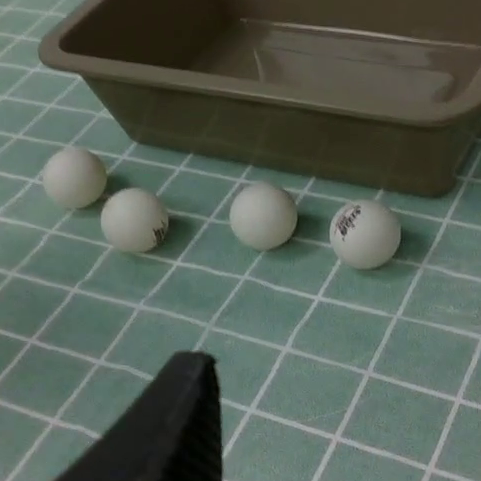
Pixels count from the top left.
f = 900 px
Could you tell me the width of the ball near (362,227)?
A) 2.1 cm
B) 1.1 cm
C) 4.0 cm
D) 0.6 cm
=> C)
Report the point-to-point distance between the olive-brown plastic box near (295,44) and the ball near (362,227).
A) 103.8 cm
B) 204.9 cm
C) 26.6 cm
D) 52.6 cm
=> C)
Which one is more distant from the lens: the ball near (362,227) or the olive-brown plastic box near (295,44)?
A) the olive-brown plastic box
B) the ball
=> A)
